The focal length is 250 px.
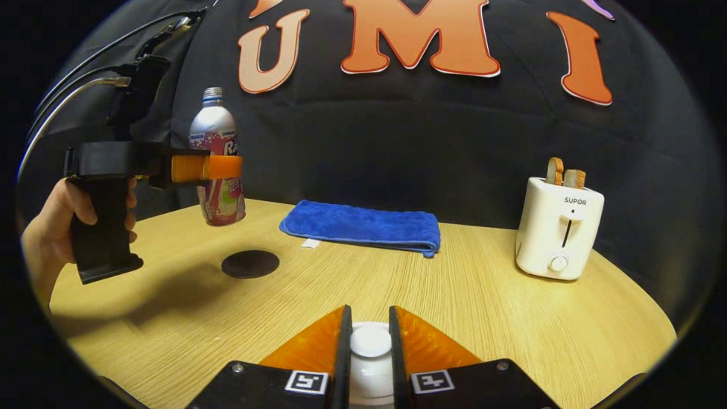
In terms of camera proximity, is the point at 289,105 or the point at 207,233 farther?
the point at 289,105

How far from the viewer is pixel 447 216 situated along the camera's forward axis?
0.552 meters

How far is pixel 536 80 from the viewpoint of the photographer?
349mm

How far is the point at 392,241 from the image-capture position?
17.42 inches

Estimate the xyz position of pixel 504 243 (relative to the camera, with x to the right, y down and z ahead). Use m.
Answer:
(0.301, 0.095, 0.438)

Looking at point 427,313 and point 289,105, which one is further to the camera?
point 289,105

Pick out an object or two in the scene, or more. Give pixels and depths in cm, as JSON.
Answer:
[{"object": "wooden table", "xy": [484, 305], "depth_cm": 25.2}]

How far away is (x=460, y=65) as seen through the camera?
40.9 centimetres

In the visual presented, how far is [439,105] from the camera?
464 mm

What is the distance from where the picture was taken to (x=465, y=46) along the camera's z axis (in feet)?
1.256

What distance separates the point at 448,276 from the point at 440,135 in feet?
1.103

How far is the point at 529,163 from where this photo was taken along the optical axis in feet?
1.416

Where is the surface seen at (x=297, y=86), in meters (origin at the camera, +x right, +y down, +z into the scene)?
(-0.178, -0.359, 0.551)

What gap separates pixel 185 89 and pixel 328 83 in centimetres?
67.8

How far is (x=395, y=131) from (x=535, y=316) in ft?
1.607

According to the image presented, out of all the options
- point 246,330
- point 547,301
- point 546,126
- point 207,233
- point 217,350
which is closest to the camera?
point 217,350

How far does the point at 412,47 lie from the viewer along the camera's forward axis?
16.88 inches

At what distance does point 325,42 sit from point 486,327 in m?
0.746
